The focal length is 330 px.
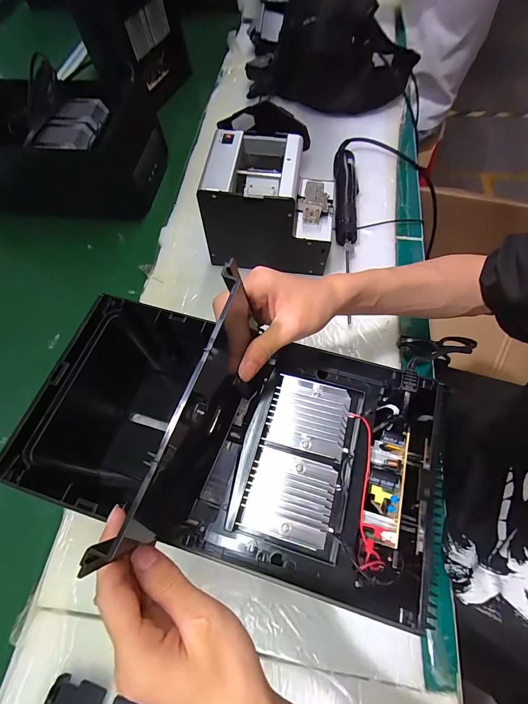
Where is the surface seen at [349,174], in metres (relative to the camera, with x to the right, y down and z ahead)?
(0.147, -0.304, 0.559)

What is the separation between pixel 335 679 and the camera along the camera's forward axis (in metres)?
0.309

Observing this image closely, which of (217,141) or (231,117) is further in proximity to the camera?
(231,117)

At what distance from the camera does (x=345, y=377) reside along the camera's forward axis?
34.0cm

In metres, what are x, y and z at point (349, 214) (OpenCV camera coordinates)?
(0.138, -0.221, 0.526)

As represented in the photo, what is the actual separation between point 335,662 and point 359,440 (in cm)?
21.7

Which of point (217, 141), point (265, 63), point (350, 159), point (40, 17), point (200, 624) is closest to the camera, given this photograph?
point (200, 624)

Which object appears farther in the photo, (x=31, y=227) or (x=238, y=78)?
(x=238, y=78)

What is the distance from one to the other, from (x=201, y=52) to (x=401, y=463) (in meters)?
0.968

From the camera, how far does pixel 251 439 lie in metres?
0.288

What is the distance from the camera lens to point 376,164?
61.5 cm

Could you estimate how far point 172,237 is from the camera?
55.7 centimetres

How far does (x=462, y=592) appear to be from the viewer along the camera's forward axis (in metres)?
0.305

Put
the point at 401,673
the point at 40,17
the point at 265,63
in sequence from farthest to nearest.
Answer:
the point at 40,17 > the point at 265,63 > the point at 401,673

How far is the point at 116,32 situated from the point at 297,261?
2.010 feet

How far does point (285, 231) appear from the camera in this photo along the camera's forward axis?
0.443 m

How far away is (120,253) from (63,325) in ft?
0.640

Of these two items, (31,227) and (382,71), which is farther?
(382,71)

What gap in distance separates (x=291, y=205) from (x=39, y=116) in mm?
505

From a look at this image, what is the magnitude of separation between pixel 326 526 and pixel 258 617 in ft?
0.466

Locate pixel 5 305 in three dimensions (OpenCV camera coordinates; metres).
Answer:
(-0.505, -0.090, 0.638)

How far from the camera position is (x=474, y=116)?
1781mm

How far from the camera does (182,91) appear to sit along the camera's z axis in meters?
0.829
